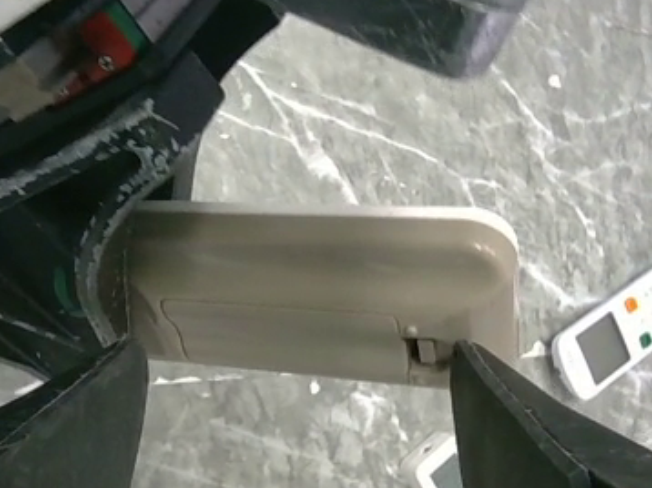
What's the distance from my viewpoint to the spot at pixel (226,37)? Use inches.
5.4 inches
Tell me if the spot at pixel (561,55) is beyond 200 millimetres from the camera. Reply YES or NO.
YES
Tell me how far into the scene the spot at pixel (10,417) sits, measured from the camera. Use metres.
0.101 metres
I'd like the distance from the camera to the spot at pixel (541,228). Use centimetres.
46.8 centimetres
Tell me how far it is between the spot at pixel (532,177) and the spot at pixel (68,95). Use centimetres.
39.8 centimetres
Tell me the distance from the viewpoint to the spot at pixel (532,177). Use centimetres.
46.5 centimetres
